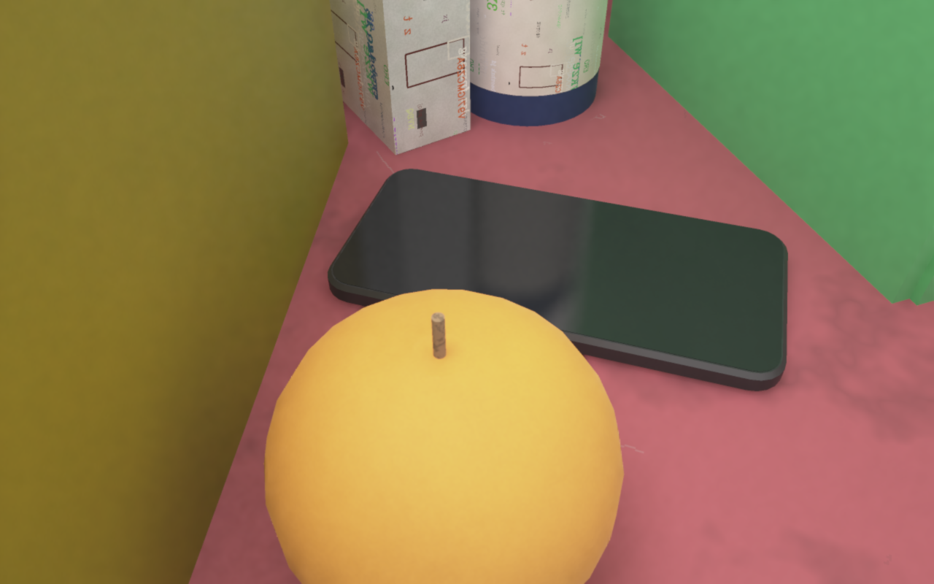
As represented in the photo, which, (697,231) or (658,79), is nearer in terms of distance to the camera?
(697,231)

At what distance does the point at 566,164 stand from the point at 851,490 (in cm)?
16.6

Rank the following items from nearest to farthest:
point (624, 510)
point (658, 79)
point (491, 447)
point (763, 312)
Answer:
point (491, 447) < point (624, 510) < point (763, 312) < point (658, 79)

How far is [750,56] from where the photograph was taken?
0.298m

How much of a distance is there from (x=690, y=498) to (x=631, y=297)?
0.070 m

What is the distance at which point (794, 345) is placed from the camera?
24.5 centimetres

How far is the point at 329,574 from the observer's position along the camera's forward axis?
143 millimetres

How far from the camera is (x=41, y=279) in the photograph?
0.124 meters

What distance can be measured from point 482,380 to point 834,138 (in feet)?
0.615

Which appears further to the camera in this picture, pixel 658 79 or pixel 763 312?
pixel 658 79

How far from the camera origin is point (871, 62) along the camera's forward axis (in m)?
0.243

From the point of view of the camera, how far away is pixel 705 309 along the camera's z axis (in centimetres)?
24.6

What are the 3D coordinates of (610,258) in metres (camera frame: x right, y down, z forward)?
(0.049, -0.012, 0.264)

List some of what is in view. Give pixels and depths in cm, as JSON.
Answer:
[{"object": "phone", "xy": [582, 272], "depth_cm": 25.8}]

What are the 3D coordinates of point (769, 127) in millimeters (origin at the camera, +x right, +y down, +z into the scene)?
(117, -64, 297)

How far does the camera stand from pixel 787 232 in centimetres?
28.6

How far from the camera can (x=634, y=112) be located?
13.67 inches

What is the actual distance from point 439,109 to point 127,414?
202 millimetres
